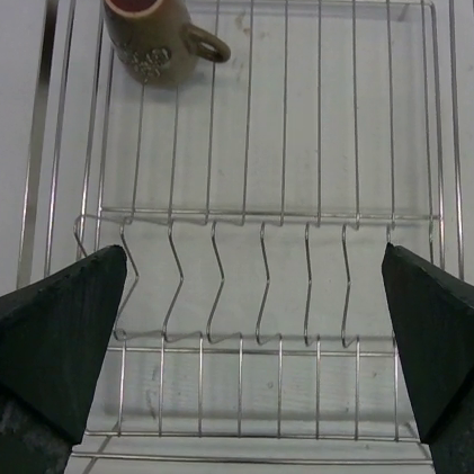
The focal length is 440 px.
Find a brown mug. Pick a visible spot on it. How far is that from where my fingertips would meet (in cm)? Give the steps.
Where the fingertips would meet: pixel (249, 279), depth: about 14.8 cm
Brown mug: pixel (155, 37), depth: about 30.5 cm
Forward = object depth - fingertip depth = 30.5 - 14.8 = 15.7 cm
Right of the fingertips: about -7.4 cm
Down from the fingertips: about -14.3 cm
Straight-line distance = sqrt(forward^2 + right^2 + down^2) = sqrt(15.7^2 + (-7.4)^2 + (-14.3)^2) = 22.5 cm
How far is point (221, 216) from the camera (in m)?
0.378
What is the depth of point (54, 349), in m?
0.101
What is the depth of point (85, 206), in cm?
37.4
